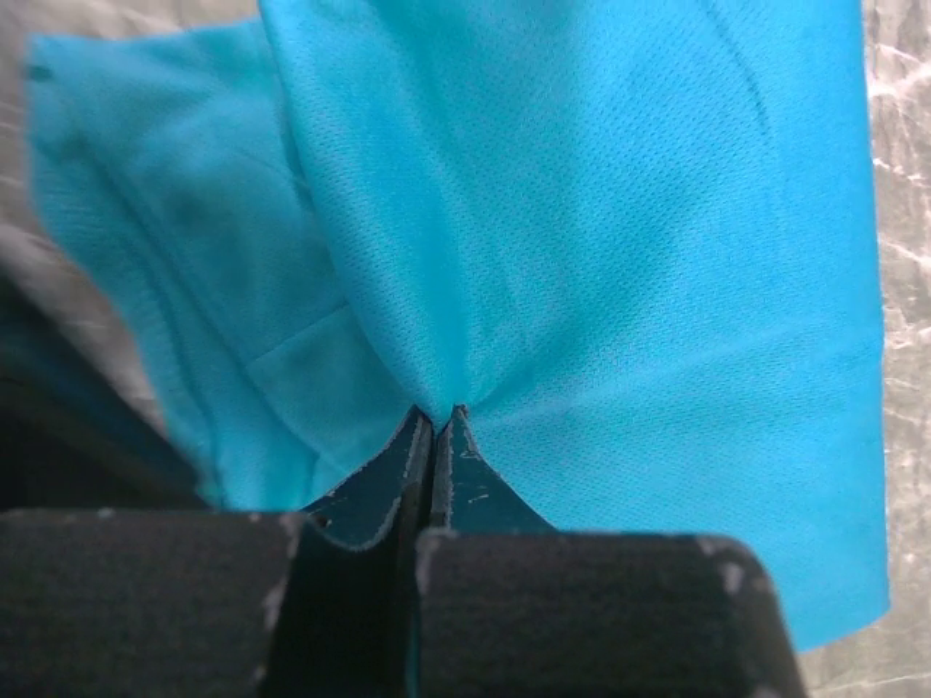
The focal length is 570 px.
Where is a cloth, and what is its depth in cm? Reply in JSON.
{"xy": [610, 262], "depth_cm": 15.4}
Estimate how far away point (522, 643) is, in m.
0.030
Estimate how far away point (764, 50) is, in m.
0.151
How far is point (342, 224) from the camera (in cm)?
13.5
